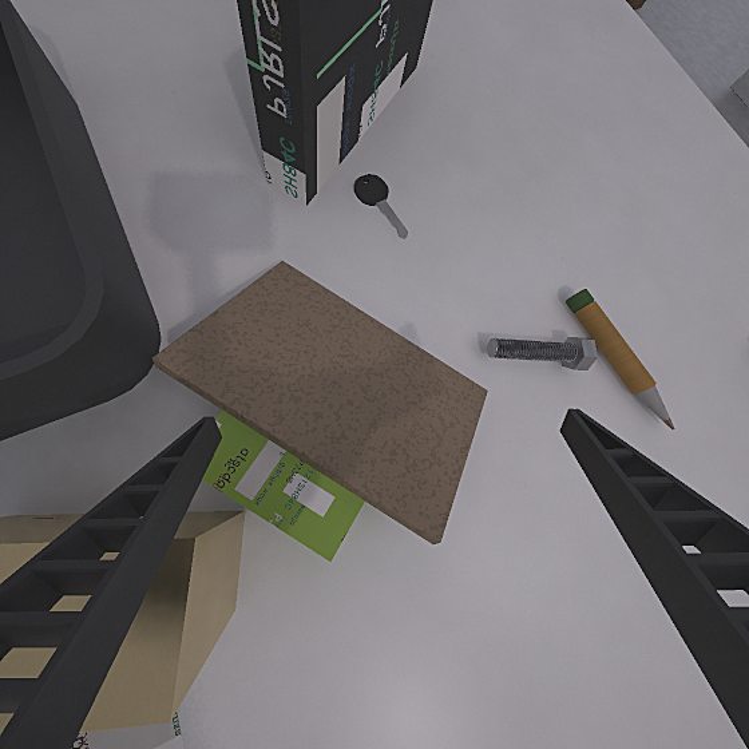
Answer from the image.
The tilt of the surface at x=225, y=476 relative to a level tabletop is 0°.
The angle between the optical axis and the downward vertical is 19°.
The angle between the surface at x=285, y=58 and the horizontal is 90°.
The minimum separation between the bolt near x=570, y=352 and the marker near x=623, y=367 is 1.2 centimeters.
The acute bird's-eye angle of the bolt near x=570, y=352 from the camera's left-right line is 0°.
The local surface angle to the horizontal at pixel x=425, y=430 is 19°.
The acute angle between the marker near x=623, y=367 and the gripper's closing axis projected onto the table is 61°.
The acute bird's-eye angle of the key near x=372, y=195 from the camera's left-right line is 57°.
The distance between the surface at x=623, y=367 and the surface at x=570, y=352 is 4.0 centimeters.
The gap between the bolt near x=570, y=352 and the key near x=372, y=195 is 8.6 centimeters.
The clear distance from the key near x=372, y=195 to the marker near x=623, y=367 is 11.3 centimeters.
